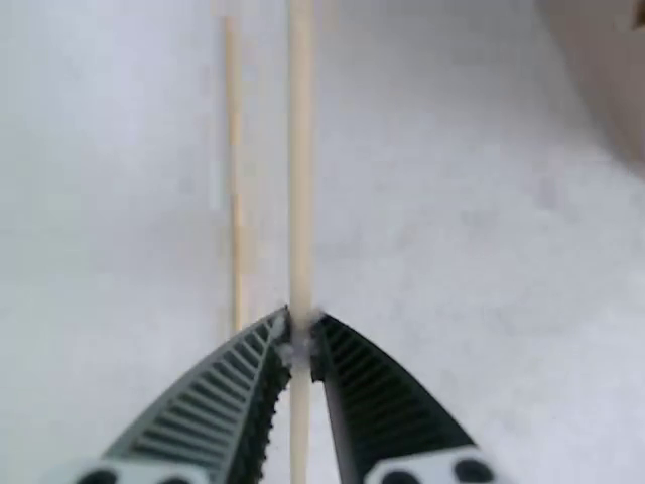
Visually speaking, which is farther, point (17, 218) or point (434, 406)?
point (17, 218)

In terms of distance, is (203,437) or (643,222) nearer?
(203,437)

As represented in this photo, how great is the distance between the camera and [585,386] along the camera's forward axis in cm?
17.9

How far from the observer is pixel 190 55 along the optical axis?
0.137m

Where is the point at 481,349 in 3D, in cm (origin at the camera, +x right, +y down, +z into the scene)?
(6.4, 4.3, 17.4)

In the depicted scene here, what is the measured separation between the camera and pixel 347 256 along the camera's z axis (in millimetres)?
161

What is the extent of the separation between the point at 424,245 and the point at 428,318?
2.9 cm

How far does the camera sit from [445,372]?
179 millimetres

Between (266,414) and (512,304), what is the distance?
106mm

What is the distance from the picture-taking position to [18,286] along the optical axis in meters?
0.168

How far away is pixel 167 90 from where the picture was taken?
14.2 centimetres

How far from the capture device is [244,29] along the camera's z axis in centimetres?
13.4

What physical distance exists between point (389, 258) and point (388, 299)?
0.054ft

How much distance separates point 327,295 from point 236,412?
0.252ft

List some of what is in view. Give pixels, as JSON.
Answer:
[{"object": "single chopstick", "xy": [301, 180]}]

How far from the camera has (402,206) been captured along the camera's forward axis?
0.154 meters

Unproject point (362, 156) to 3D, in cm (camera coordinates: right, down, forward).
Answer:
(1.6, -2.6, 14.8)

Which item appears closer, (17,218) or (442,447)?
(442,447)
